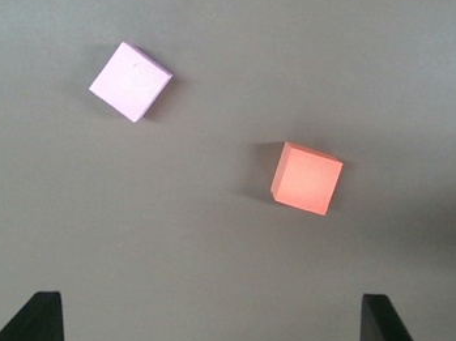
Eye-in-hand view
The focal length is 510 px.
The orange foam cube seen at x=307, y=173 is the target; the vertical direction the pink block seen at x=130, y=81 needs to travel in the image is down.
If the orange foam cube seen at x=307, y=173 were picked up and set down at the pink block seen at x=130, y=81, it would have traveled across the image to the left.
